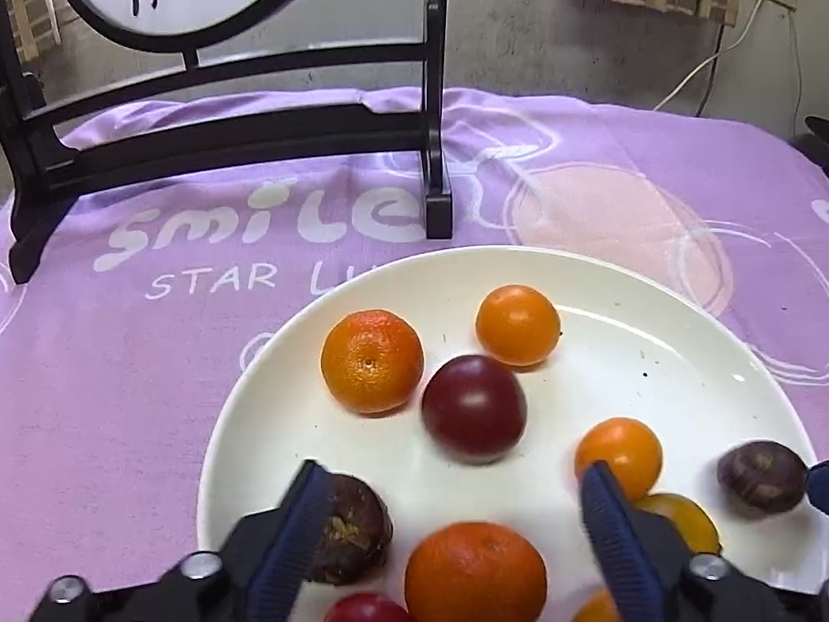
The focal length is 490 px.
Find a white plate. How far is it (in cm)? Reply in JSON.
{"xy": [741, 366], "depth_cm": 21.3}
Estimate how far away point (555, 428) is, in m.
0.21
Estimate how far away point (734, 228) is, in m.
0.32
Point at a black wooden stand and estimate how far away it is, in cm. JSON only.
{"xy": [223, 143], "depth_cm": 31.1}
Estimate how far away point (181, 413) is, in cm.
20.9
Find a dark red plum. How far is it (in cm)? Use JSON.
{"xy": [474, 410], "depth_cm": 18.3}
